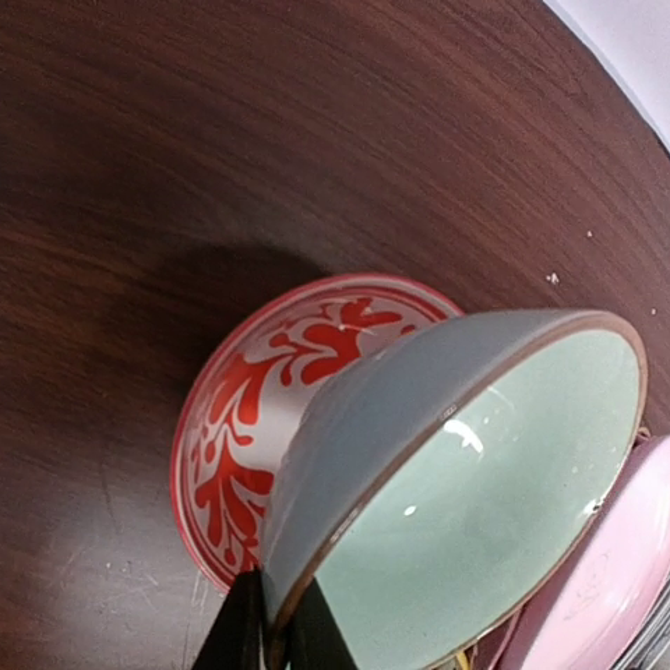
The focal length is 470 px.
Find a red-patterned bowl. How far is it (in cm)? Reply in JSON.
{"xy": [258, 404], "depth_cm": 17.0}
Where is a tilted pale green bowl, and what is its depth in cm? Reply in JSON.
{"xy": [468, 490], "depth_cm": 13.3}
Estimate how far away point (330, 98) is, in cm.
17.8
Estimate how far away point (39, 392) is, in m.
0.160
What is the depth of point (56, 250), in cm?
15.5
